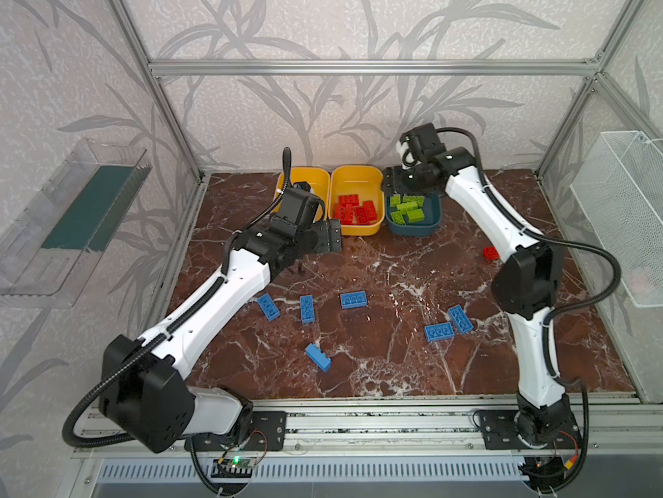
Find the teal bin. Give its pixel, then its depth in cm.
(424, 228), 108.0 cm
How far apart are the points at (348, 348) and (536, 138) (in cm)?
88.4
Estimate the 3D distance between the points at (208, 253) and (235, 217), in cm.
13.9
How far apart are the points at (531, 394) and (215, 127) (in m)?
1.06
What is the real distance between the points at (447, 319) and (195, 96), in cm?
92.7
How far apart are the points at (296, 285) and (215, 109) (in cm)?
57.4
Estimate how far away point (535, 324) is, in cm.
59.6
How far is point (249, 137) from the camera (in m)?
1.17
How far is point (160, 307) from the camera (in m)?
0.95
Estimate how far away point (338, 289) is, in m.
0.96
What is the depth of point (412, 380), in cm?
81.7
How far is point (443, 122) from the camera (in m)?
1.13
